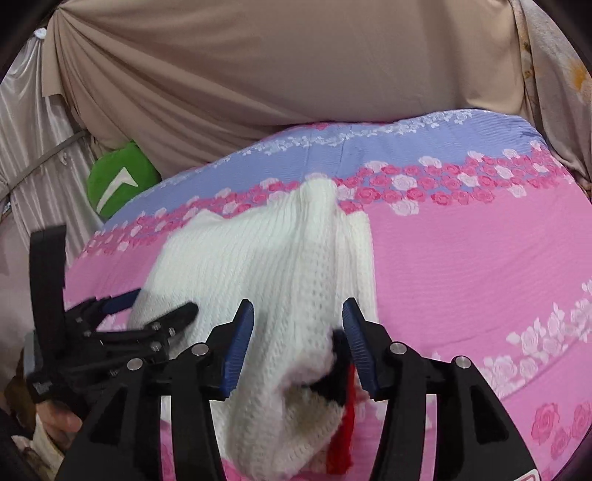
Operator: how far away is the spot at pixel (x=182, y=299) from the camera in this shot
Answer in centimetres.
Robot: around 17.3 centimetres
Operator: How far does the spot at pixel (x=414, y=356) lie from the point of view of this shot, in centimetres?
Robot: around 6.8 centimetres
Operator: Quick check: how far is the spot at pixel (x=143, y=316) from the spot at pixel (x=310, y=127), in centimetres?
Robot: around 52.0 centimetres
